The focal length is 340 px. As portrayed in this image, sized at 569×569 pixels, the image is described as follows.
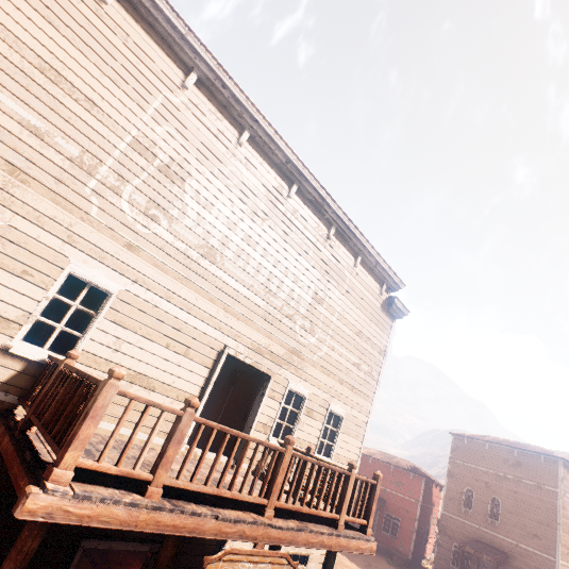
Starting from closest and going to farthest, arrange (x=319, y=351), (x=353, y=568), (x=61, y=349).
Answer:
(x=319, y=351), (x=61, y=349), (x=353, y=568)

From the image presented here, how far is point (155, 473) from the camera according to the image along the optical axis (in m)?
3.91

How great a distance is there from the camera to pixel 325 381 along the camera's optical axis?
1062cm

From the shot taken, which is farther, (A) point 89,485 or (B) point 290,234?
(B) point 290,234

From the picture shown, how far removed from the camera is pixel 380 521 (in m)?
29.4

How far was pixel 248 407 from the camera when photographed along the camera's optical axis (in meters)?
9.32

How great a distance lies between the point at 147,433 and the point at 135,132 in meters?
6.04

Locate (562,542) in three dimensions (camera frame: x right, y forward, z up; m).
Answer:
(18.00, 21.22, -16.71)

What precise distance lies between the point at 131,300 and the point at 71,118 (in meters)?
3.43

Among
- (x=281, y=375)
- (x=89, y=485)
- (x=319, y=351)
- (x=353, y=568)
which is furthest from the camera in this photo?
(x=353, y=568)

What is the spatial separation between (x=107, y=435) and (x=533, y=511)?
1148 inches

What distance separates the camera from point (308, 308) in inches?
404

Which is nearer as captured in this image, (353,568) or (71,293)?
(71,293)

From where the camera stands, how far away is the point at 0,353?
18.1ft

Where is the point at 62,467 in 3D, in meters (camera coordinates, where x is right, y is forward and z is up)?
(-2.07, 3.32, -1.71)

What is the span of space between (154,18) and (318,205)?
233 inches

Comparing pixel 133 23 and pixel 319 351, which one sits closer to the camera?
pixel 133 23

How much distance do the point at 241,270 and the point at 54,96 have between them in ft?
15.9

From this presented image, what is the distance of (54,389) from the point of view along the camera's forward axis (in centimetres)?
478

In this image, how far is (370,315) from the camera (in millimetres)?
12505

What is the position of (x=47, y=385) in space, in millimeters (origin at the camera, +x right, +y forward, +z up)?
(-3255, 4896, -1385)

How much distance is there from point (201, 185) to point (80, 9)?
3676 mm

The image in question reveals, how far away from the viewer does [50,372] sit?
17.3 feet
